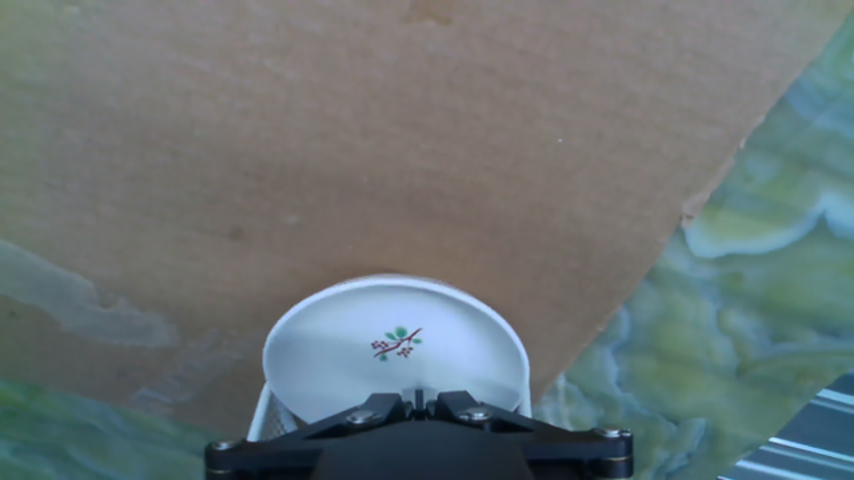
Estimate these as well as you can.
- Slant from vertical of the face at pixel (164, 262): 89 degrees
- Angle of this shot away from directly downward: 40 degrees
